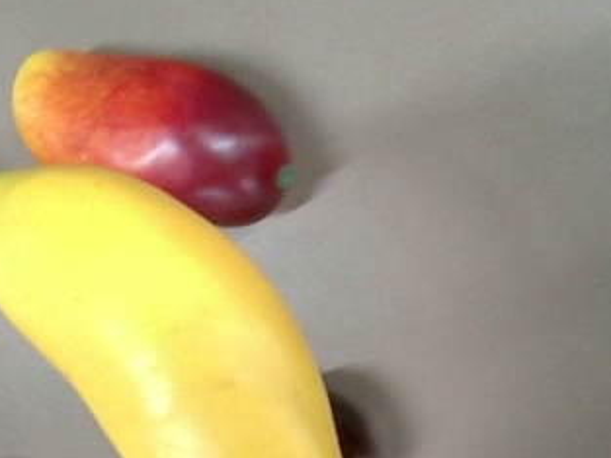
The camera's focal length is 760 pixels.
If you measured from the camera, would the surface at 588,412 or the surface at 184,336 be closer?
the surface at 184,336

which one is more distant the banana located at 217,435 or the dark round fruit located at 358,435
the dark round fruit

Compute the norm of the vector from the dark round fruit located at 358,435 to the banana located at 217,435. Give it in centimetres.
roughly 20.4 cm

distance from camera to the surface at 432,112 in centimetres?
roughly 32.7 cm

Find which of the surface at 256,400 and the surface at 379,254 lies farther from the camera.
the surface at 379,254

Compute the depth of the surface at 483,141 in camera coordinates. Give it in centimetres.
roughly 32.5 cm

